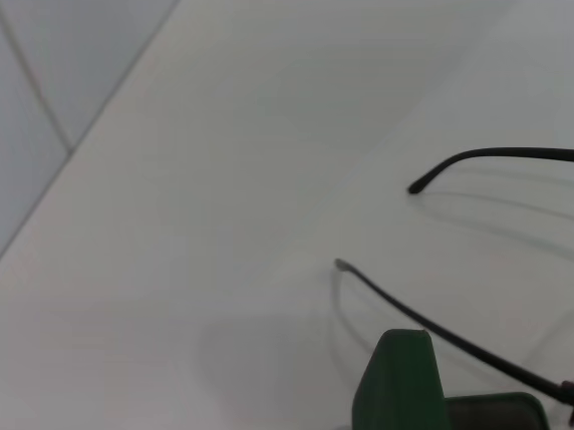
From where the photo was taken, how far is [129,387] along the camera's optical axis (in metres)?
0.31

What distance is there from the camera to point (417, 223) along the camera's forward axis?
1.141 feet

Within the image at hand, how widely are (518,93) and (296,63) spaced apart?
16.2 centimetres

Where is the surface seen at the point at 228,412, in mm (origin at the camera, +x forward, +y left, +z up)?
(289, 28, -93)

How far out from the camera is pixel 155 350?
31.7 cm

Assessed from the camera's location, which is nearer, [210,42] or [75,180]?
[75,180]

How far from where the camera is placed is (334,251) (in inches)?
13.51

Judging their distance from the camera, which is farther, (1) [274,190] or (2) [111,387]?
(1) [274,190]

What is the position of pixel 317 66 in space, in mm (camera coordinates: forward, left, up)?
(463, -23, 113)

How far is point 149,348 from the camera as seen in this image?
1.046 feet

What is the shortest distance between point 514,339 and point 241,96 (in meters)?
0.26

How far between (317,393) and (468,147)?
184 mm

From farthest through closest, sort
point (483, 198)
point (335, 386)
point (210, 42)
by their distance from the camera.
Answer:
point (210, 42)
point (483, 198)
point (335, 386)

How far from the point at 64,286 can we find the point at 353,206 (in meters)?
0.17

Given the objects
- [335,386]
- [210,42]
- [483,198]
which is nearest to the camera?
[335,386]

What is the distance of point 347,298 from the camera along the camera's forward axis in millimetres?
321

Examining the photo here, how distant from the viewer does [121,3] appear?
0.47 m

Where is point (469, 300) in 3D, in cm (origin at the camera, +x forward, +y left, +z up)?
(31.0, -9.2, -4.3)

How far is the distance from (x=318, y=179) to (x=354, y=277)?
7.9 centimetres

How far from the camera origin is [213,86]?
1.522 ft

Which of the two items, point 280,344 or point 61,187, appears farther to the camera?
point 61,187

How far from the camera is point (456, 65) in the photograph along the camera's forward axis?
17.25 inches

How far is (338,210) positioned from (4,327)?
0.20 m
